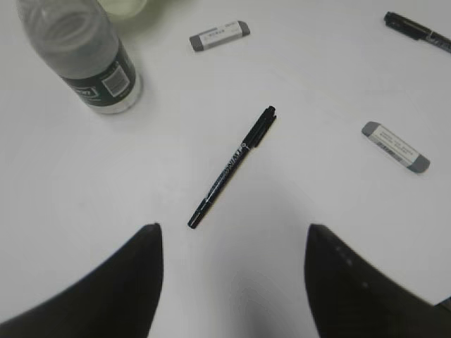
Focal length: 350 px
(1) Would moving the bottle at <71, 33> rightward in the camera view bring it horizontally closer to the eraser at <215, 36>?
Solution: yes
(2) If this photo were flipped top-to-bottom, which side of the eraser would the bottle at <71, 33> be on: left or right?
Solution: left
